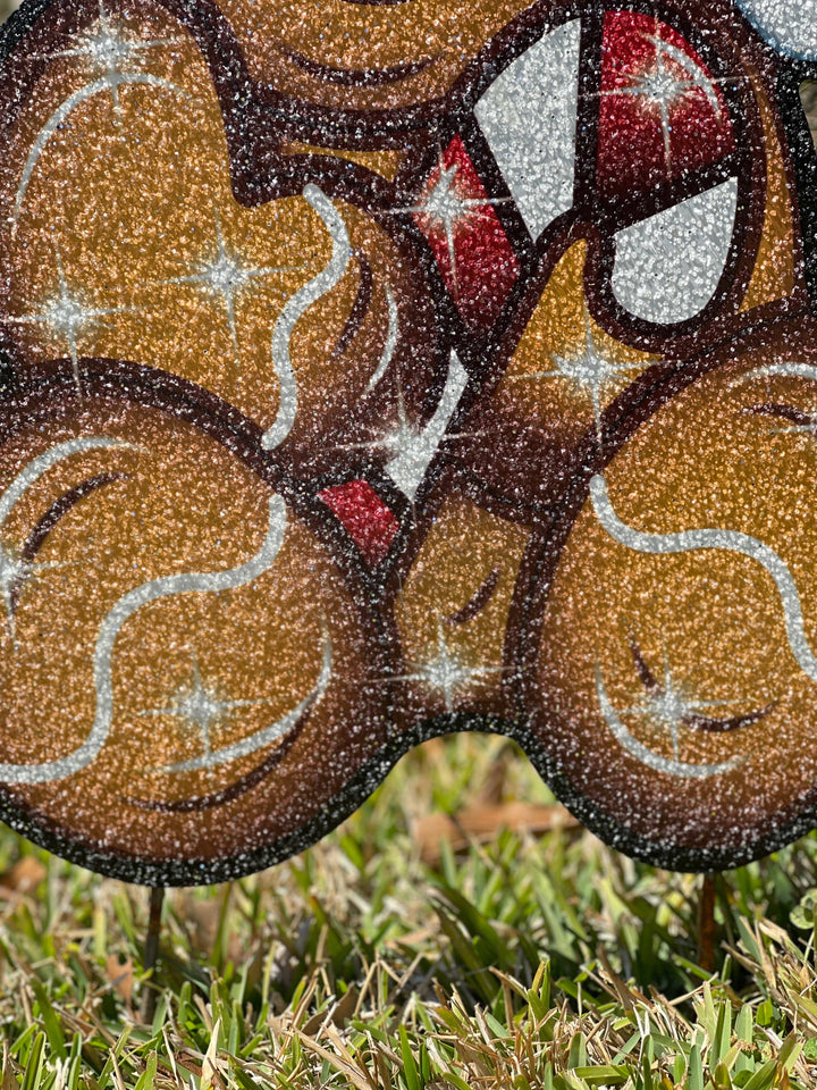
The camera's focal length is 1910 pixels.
| range to pixel (x=275, y=225) | 71.0 centimetres |
| depth reading for the metal stake at (x=152, y=953) | 76.5 centimetres |
| distance between the metal stake at (x=152, y=953) and pixel (x=503, y=225) | 31.8 centimetres |
| pixel (x=257, y=36) distance to camera | 70.2 centimetres |
| depth of pixel (x=805, y=27) | 70.4 centimetres |
| true distance pixel (x=257, y=36) to pixel (x=275, y=225) | 6.8 centimetres |
